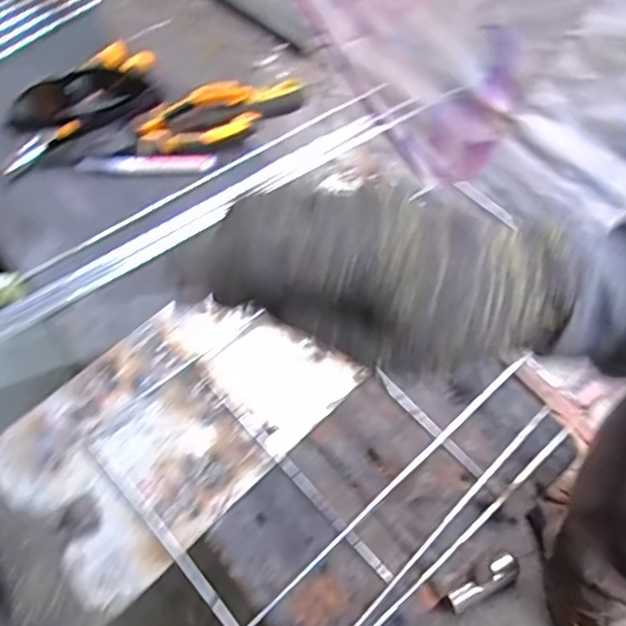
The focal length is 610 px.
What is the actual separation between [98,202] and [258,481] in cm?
29.2

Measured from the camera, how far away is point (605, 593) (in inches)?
24.38

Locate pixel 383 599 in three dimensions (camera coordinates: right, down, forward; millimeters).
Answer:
(44, 181, 388)

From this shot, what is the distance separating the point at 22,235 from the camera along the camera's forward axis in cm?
54.0

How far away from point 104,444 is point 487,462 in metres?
0.273

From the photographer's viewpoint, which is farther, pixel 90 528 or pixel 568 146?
pixel 568 146

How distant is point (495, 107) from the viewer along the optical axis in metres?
0.835

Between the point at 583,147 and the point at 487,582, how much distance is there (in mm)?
548

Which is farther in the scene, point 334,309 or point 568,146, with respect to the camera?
point 568,146

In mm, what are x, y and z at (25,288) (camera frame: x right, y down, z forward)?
(-238, -20, 508)

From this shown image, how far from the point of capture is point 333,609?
393 mm

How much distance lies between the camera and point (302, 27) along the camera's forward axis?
1259 millimetres

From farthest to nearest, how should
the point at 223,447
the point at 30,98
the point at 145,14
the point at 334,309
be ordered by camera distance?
the point at 145,14
the point at 30,98
the point at 223,447
the point at 334,309

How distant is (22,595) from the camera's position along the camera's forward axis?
0.290m

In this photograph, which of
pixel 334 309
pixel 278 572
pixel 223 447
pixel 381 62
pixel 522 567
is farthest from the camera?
pixel 381 62

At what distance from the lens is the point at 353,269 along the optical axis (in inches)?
8.92

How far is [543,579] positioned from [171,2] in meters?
1.338

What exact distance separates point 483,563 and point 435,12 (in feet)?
2.755

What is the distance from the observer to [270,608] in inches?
15.38

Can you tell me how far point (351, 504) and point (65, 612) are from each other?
0.656 ft

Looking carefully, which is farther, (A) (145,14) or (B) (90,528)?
(A) (145,14)

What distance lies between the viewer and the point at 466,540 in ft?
1.354

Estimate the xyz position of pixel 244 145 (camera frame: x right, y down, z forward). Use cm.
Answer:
(-6.7, -16.4, 60.4)
